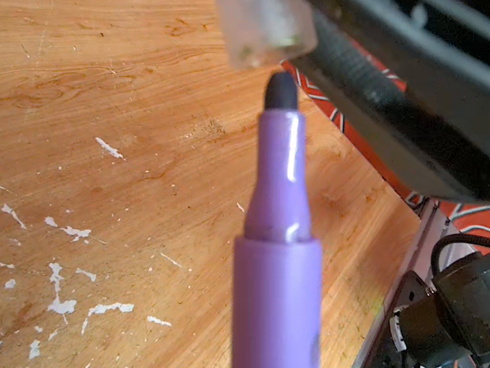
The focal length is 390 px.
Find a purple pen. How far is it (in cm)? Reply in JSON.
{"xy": [277, 252], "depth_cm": 5.7}
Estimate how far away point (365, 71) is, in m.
0.08
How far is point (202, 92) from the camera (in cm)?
48.4
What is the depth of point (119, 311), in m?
0.28
